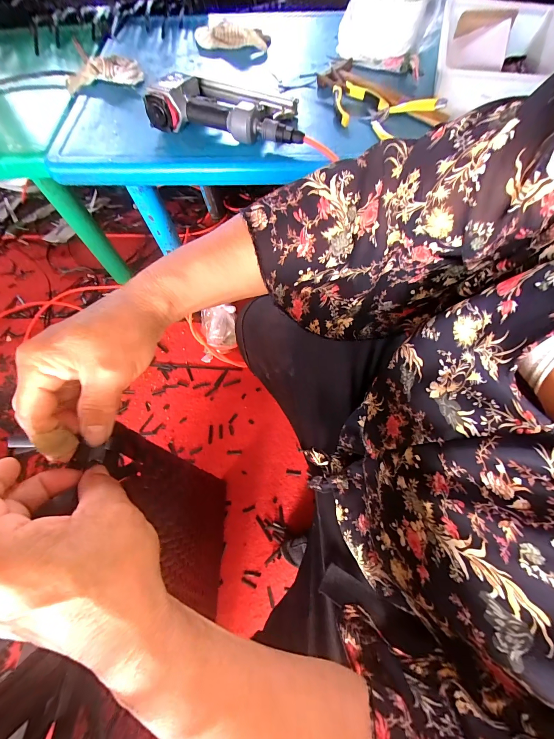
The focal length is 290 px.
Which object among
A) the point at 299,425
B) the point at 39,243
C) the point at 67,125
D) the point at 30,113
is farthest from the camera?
the point at 39,243

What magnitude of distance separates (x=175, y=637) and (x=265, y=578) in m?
0.661

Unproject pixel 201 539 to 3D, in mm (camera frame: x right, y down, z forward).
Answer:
(-182, 411, 712)

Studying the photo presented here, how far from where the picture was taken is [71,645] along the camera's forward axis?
5.11 inches

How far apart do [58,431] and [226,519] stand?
25.67 inches

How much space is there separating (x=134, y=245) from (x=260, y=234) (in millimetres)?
1292

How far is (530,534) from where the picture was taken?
0.150 m

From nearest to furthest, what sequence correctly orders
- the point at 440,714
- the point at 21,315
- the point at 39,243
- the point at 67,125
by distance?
1. the point at 440,714
2. the point at 67,125
3. the point at 21,315
4. the point at 39,243

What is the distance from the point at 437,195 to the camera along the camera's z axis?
0.636ft

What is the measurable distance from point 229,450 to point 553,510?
739 millimetres

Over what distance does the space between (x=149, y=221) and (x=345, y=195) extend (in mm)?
671

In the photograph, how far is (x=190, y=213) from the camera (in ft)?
4.144

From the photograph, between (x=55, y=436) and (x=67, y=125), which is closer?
(x=55, y=436)

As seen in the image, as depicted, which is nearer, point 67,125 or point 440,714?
point 440,714

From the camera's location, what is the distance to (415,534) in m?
0.228

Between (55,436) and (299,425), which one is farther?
(299,425)

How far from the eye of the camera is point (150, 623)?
0.449 feet

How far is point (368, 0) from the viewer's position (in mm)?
559

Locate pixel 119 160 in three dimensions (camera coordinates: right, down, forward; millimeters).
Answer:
(-293, -389, 549)

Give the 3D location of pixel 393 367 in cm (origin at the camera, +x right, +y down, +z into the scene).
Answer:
(11.2, -0.2, 28.4)

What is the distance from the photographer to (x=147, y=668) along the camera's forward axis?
0.420 feet

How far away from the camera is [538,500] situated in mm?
158

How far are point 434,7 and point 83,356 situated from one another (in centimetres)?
94.3
